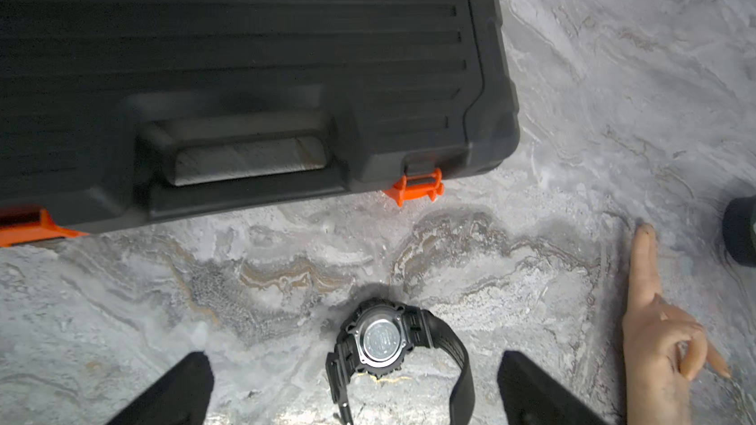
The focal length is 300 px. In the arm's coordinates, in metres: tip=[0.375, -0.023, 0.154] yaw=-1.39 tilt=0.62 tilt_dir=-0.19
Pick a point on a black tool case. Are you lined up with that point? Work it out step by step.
Black tool case: pixel (116, 61)
Where the gripper would land if lowered vertically: (309, 290)
Error right in the picture ≈ -0.103 m
Error up in the picture ≈ 0.120 m
Picture right, in the arm's axes = (cos(yaw), sin(yaw)) = (cos(-1.39), sin(-1.39)) = (0.180, -0.984)
Picture up, in the arm's axes = (-sin(yaw), cos(yaw)) = (0.984, 0.180)
Move = error right * picture right + error up * picture up = -0.103 * (0.180, -0.984) + 0.120 * (0.984, 0.180) = (0.100, 0.123) m
Goal = tip + move = (0.375, -0.023) + (0.100, 0.123) = (0.475, 0.100) m
Distance to move = sqrt(0.100^2 + 0.123^2) = 0.159 m
Lined up (within 0.02 m)? 0.159 >= 0.02, so no
